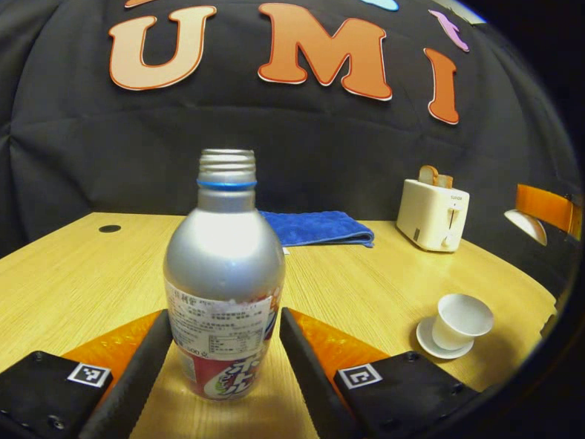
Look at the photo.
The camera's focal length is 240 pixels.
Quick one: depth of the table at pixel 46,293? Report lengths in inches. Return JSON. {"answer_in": 5.7}
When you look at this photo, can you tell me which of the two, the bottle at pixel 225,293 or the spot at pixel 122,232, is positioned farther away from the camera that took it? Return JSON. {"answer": "spot at pixel 122,232"}
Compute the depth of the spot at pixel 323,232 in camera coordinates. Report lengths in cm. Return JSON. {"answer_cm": 42.8}
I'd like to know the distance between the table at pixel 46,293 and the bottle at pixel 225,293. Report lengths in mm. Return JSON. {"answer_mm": 262}
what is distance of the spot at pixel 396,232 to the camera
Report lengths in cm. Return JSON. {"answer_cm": 53.8}
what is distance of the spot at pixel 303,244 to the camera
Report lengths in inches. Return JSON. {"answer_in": 15.9}
